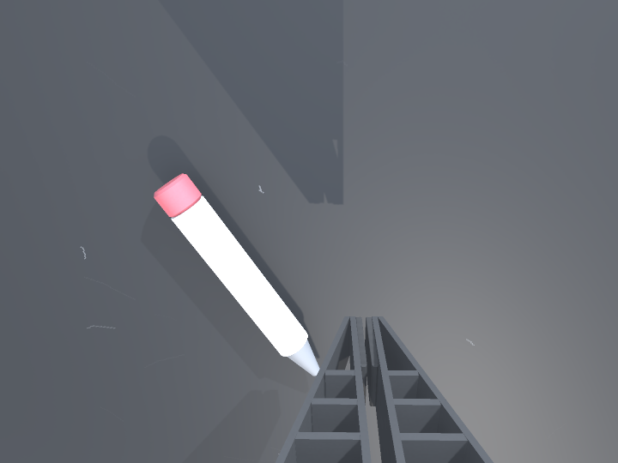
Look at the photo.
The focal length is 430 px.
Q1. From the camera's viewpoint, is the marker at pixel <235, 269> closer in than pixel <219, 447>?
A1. yes

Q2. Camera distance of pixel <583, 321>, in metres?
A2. 0.168 m, roughly.

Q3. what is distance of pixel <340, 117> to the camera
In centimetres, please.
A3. About 14.1 cm.

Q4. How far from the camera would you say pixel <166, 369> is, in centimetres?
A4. The depth is 19.9 cm.

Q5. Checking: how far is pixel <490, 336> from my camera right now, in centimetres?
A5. I'd say 17.5 cm.

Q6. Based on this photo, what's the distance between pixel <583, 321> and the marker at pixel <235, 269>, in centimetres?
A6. Close to 13.6 cm.

